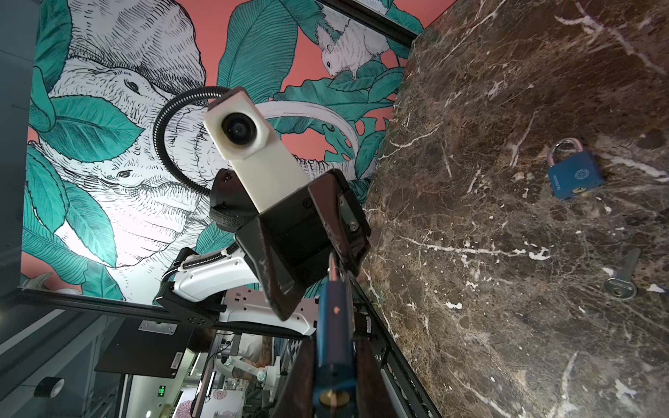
longest extent of the small padlock	2.5 inches
measured depth of the small padlock	9.5 inches
